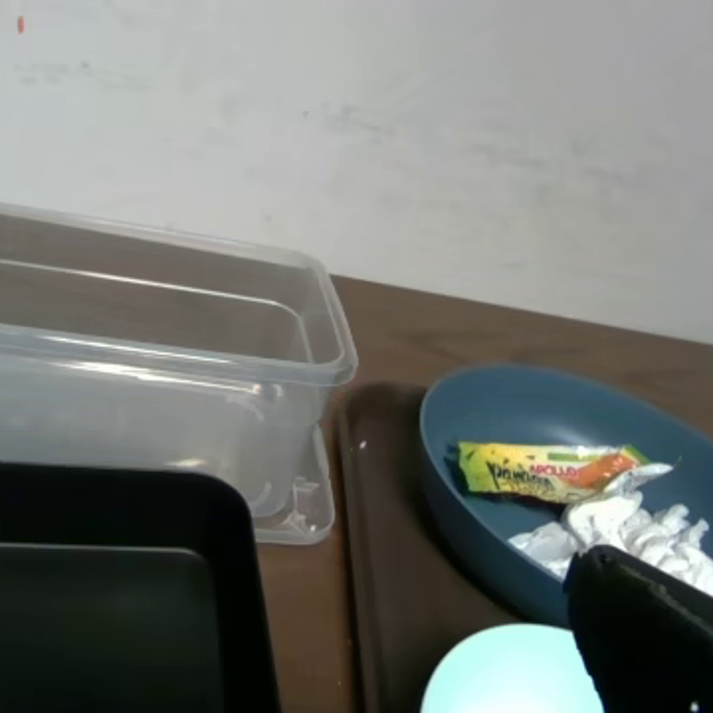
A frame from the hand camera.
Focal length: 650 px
In the image, to move the white tissue seen at <605, 521> to the large blue plate seen at <496, 405>, is the direction down or up?
Answer: up
Compared to the white tissue seen at <605, 521>, is the large blue plate seen at <496, 405> more to the left or to the right in this photo?
Answer: left
Advancing 60 cm: do the gripper fingertips pass the large blue plate seen at <496, 405>?
Answer: Yep
